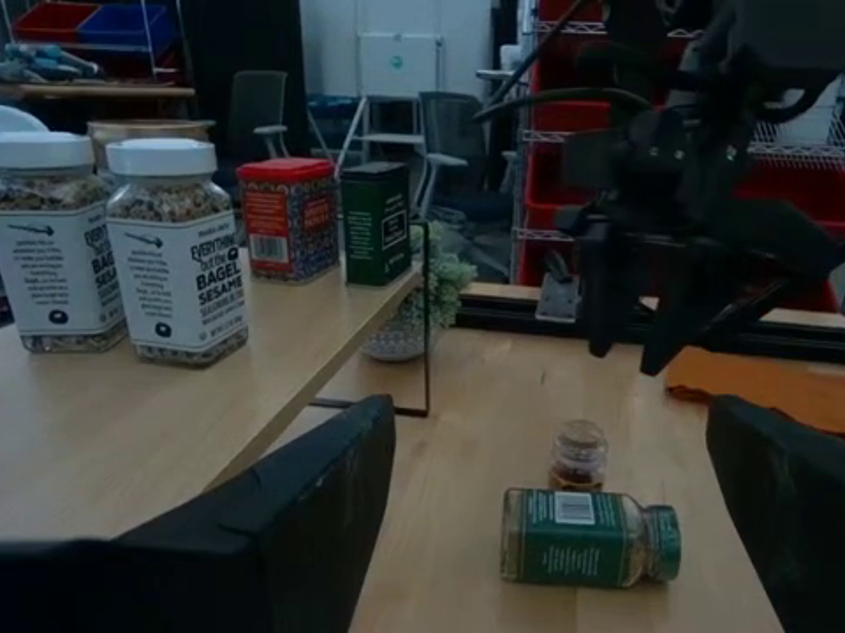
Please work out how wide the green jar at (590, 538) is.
54 mm.
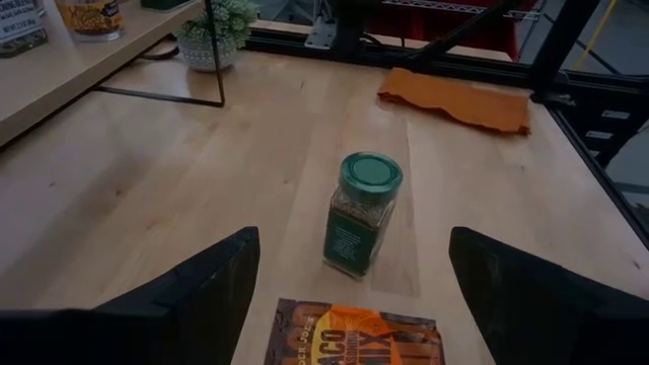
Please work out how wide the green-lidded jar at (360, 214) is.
44 mm.
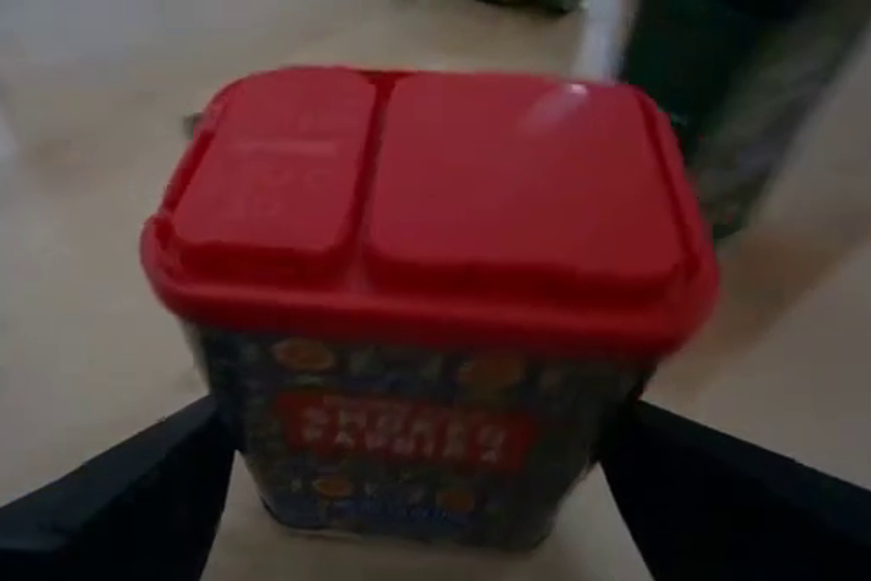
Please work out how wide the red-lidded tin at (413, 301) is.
60 mm.
